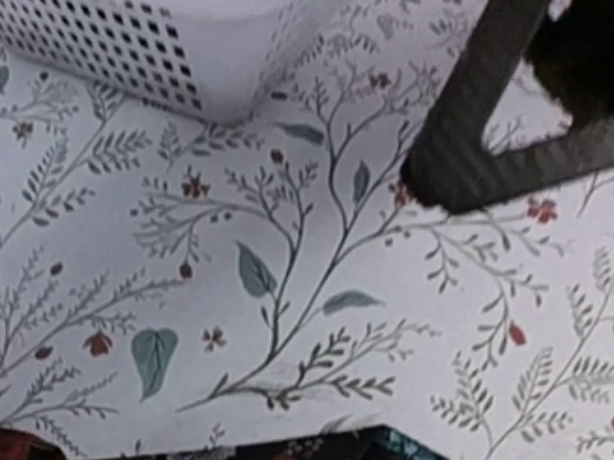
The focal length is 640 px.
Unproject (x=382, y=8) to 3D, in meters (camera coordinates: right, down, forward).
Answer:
(0.056, -0.156, 0.435)

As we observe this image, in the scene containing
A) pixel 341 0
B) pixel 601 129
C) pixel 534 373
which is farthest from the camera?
pixel 341 0

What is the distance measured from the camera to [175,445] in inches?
9.21

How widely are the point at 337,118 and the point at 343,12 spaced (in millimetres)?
115

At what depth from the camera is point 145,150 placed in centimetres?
33.3

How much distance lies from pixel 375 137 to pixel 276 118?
56 millimetres

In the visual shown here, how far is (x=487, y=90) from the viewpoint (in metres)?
0.120

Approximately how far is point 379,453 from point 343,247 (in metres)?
0.105

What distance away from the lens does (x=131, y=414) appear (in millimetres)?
241

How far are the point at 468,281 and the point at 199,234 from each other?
0.422ft

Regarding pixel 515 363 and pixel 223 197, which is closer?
pixel 515 363

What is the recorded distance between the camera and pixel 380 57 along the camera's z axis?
39.7cm

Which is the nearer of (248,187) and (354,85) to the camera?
(248,187)

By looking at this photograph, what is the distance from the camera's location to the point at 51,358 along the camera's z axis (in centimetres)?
25.2

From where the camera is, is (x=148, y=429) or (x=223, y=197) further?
(x=223, y=197)

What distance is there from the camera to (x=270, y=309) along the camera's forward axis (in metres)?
0.277

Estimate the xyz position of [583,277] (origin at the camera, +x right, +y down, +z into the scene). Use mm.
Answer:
(137, 23, 297)

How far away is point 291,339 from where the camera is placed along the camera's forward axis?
0.268 meters

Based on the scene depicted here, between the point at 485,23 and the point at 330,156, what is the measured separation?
0.722ft

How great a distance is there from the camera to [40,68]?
377mm

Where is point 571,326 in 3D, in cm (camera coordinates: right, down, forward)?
(12.4, 4.4, 28.0)

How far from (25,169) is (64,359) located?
0.122m

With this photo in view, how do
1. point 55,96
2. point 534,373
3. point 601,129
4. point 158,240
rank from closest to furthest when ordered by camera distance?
point 601,129 → point 534,373 → point 158,240 → point 55,96
